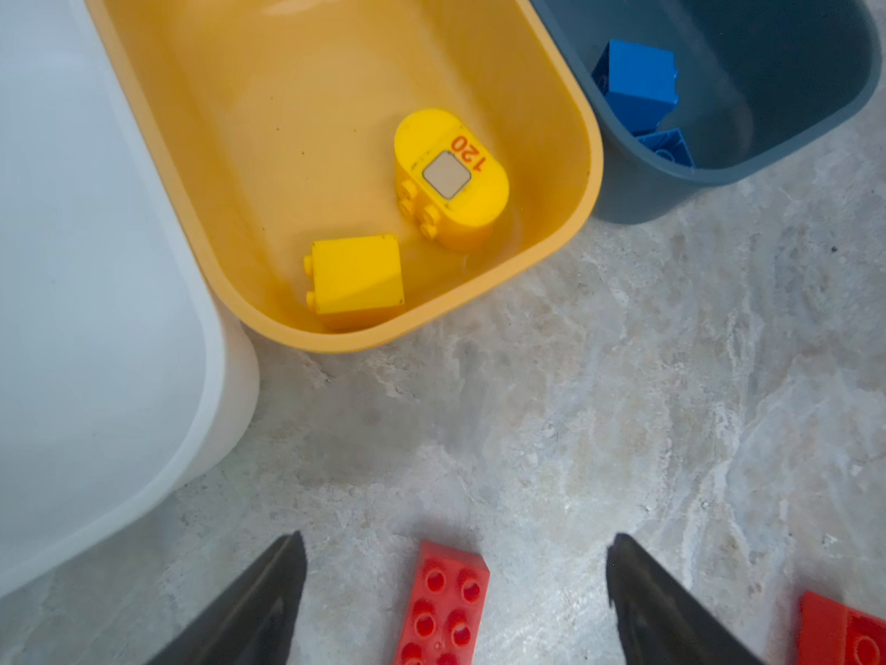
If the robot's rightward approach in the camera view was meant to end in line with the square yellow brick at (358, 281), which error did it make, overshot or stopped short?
Overshot
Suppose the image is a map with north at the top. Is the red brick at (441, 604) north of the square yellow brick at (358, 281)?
No
